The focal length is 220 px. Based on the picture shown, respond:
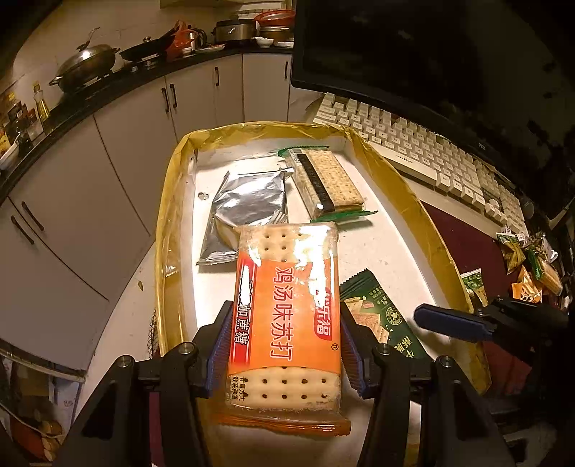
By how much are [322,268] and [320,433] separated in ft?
0.268

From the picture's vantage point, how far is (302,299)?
0.105 meters

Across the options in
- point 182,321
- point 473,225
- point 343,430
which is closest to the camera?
point 343,430

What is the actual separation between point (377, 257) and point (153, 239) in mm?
1122

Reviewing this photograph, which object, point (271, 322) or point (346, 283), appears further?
point (346, 283)

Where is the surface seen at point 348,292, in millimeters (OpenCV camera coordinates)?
(44, 31, 145)

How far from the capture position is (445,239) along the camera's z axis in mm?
202

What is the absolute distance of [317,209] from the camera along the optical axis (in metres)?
0.174

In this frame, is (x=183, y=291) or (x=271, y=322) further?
(x=183, y=291)

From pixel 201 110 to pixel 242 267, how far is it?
124.0cm

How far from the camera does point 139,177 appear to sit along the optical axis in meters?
0.771

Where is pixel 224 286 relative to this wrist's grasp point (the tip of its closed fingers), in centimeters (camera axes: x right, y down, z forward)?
(-4.1, -0.7, 1.9)

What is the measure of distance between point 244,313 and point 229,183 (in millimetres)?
113

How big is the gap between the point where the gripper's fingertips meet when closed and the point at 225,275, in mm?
50

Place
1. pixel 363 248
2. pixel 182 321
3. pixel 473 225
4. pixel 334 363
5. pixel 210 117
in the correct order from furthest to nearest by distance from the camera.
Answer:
pixel 210 117, pixel 473 225, pixel 363 248, pixel 182 321, pixel 334 363

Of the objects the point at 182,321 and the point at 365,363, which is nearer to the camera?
the point at 365,363

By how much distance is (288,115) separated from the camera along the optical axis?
137.9cm

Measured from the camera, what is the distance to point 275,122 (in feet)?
0.697

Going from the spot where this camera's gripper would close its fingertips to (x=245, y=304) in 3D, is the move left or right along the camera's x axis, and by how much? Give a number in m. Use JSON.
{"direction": "left", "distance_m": 0.019}

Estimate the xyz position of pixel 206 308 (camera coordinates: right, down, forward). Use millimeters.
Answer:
(-52, 41, 139)

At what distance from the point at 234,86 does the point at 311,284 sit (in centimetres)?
155.3

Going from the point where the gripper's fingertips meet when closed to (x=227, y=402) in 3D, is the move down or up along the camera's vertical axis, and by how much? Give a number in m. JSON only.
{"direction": "down", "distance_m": 0.039}

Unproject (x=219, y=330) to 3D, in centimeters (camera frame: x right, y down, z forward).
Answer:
(-2.9, 3.7, 9.0)

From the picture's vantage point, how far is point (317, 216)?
0.177 meters

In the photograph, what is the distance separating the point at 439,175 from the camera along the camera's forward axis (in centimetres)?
23.3

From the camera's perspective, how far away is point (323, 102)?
27.3 centimetres

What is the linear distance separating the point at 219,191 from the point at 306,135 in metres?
0.125
